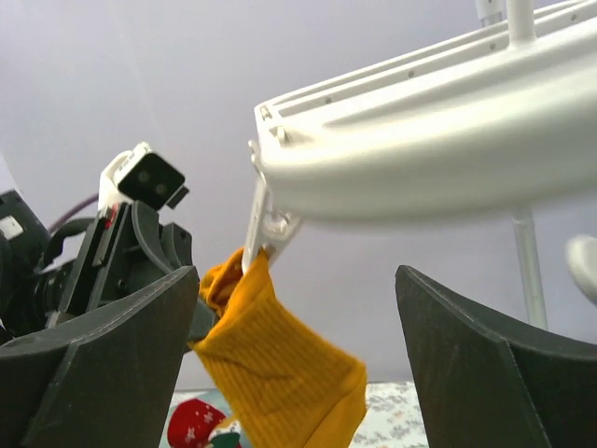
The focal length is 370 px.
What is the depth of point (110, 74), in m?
0.65
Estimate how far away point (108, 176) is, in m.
0.28
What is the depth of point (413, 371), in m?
0.13
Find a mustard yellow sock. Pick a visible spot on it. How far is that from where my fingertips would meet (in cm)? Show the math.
Where the fingertips would meet: pixel (295, 275), depth ≈ 14.9 cm
Mustard yellow sock: pixel (293, 389), depth ≈ 18.4 cm
Forward = object depth - fingertip depth = 18.4 - 14.9 = 3.5 cm
Right of the fingertips ≈ -0.1 cm
Down from the fingertips ≈ 6.2 cm
Distance = √(forward² + right² + down²) = √(3.5² + (-0.1)² + 6.2²) = 7.1 cm
